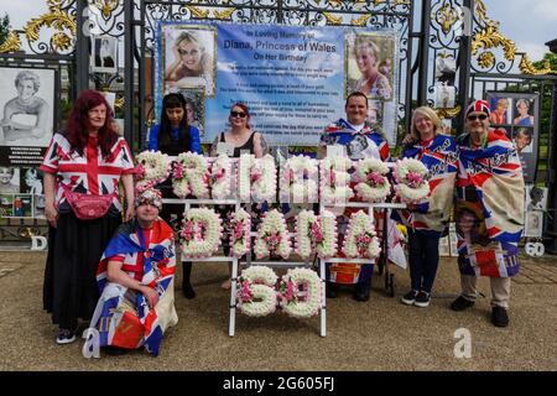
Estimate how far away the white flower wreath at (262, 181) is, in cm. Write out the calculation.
Endpoints: (264, 155), (264, 201)
Real span ≈ 33.7 cm
Span in the image = 201 − 155 = 46 px
Focal length ≈ 450 px
Depth = focal length × real span / span in the image = 450 × 33.7 / 46 = 329.7 cm
